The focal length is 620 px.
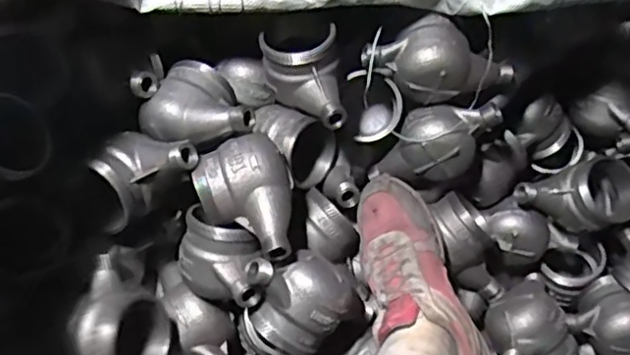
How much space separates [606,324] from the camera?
718 mm

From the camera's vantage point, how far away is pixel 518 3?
22.76 inches

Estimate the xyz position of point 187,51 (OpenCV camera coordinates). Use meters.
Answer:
(-0.141, -0.140, 0.692)

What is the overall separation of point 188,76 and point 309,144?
0.529 feet

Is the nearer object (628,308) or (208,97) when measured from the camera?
(208,97)

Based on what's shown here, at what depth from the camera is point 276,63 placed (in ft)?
2.066

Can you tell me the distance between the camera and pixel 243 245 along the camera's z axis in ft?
1.903

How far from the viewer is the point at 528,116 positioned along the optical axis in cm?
77.3

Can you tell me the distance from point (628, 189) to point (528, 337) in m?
0.217

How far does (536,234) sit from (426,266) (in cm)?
20.0

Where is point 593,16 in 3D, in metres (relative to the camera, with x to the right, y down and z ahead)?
(0.276, -0.160, 0.619)

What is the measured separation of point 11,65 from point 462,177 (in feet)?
1.575

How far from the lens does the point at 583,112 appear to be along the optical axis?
2.598 feet

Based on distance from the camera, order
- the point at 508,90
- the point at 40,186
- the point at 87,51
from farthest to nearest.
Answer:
the point at 508,90, the point at 87,51, the point at 40,186

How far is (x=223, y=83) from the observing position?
0.633 meters

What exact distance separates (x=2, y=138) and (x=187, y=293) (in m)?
0.224

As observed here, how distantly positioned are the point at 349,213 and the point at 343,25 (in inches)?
7.91

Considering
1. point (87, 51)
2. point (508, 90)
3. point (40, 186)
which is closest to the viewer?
point (40, 186)

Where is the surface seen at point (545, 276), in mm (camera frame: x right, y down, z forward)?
(288, 123, 779)

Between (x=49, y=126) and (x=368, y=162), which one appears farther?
(x=368, y=162)

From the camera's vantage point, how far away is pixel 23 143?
55.0cm

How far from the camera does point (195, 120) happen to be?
0.598 metres
